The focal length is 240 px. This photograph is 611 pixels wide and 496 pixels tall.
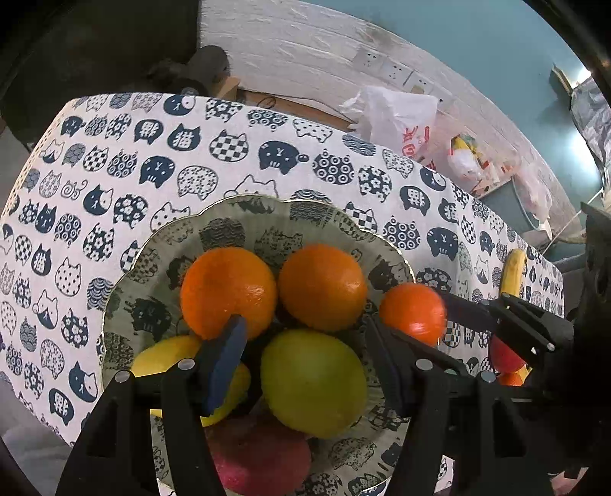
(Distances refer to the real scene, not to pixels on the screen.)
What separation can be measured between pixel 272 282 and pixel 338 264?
0.144 ft

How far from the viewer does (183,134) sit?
200 mm

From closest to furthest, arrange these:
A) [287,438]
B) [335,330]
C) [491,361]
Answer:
[287,438] < [335,330] < [491,361]

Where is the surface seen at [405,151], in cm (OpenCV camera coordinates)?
(29.6, -30.9, 58.8)

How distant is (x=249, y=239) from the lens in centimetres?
19.3

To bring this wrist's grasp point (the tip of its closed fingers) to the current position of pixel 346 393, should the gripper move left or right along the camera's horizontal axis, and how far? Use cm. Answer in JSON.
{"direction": "right", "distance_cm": 2.6}

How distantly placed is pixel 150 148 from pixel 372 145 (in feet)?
0.805

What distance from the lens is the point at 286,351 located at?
0.133 m

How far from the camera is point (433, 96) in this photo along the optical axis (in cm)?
52.5

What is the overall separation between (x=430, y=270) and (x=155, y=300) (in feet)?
0.848

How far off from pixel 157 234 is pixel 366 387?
17.8cm

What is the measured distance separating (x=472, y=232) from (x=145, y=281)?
0.375 meters

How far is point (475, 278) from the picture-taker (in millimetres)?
241

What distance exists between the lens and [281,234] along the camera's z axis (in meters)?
0.195

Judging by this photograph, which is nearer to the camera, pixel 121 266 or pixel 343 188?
pixel 121 266

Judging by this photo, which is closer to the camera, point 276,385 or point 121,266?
point 276,385

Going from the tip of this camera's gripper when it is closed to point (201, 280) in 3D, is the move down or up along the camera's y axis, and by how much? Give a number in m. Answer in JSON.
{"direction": "up", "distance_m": 0.021}

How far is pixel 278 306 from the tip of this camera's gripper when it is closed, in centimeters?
3.5

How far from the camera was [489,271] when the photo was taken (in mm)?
260

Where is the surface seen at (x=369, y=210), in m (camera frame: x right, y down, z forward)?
(0.065, -0.047, 0.227)

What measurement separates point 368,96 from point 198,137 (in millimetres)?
510

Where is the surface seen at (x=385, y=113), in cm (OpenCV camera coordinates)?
(21.6, -38.4, 51.5)

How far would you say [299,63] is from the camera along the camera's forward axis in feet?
1.788

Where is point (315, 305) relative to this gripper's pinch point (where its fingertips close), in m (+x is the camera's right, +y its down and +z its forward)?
(0.007, -0.005, 0.011)

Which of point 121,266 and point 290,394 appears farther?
point 121,266

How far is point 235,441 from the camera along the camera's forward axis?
0.103 m

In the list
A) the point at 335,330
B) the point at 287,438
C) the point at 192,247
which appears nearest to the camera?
the point at 287,438
